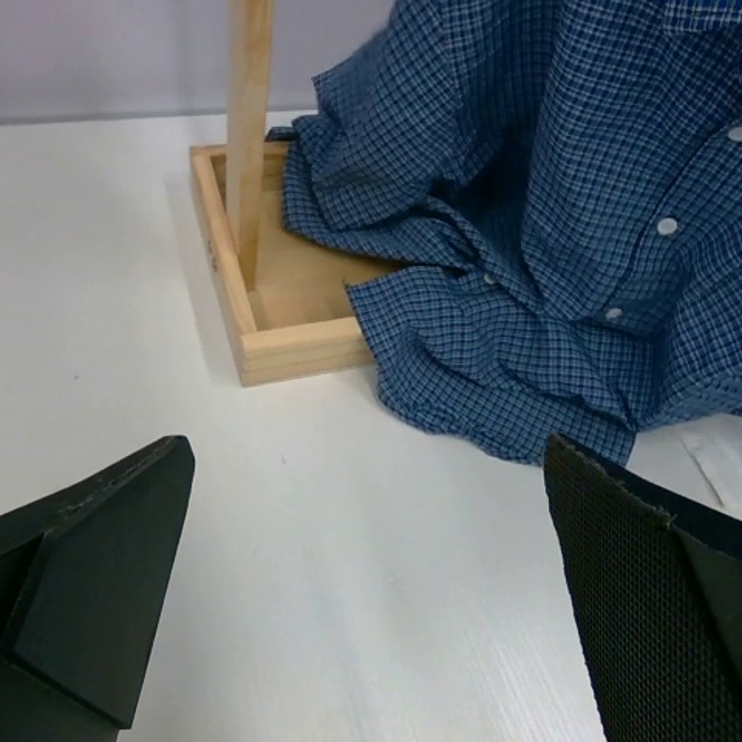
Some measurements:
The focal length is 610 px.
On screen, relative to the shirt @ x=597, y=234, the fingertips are lower.
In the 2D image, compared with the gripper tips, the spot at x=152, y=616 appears lower.
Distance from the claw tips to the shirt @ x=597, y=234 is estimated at 34cm.
